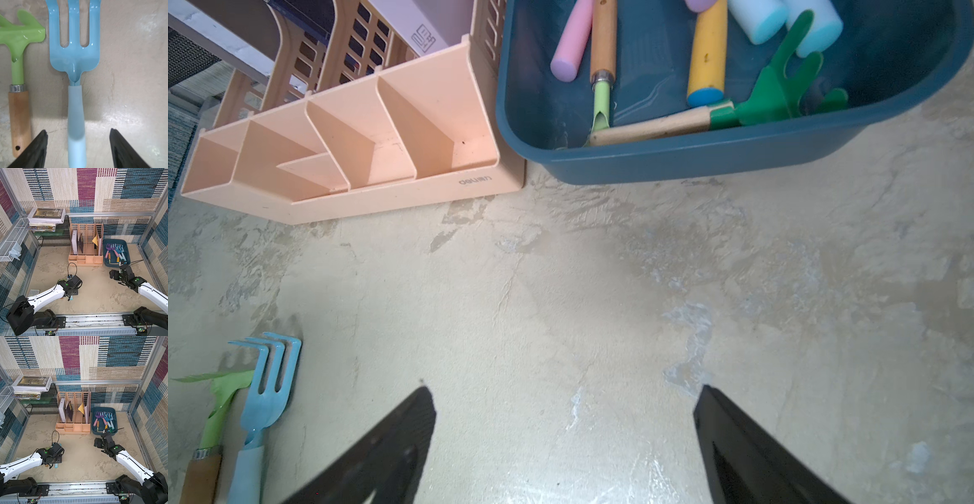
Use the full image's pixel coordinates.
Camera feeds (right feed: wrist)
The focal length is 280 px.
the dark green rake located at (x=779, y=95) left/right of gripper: right
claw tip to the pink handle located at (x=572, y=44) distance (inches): 11.1
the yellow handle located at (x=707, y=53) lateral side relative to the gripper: right
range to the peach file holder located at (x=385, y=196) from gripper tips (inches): 10.6
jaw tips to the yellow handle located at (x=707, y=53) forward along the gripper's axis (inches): 7.3
